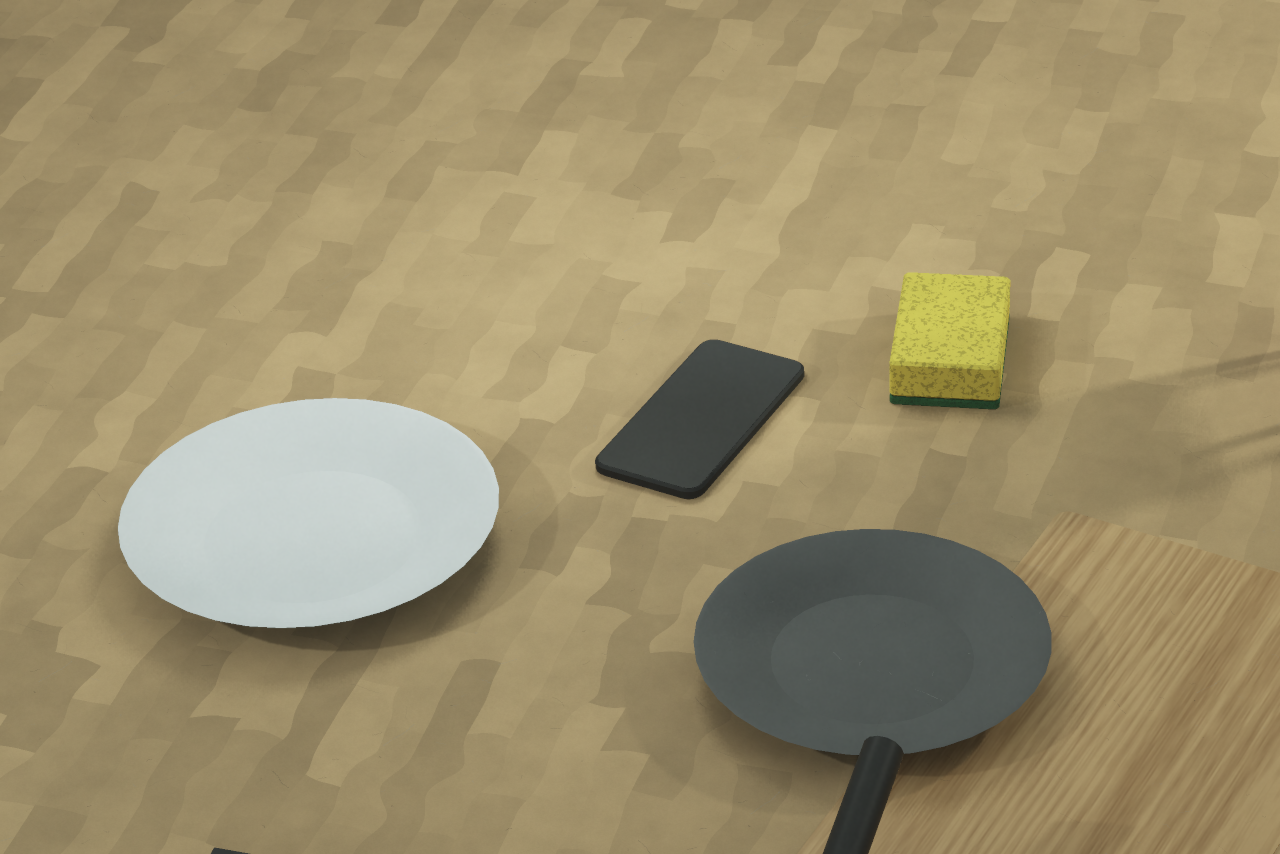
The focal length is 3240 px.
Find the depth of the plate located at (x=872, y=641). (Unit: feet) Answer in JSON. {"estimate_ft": 6.1}
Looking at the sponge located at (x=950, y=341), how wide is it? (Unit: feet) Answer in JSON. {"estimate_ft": 0.2}
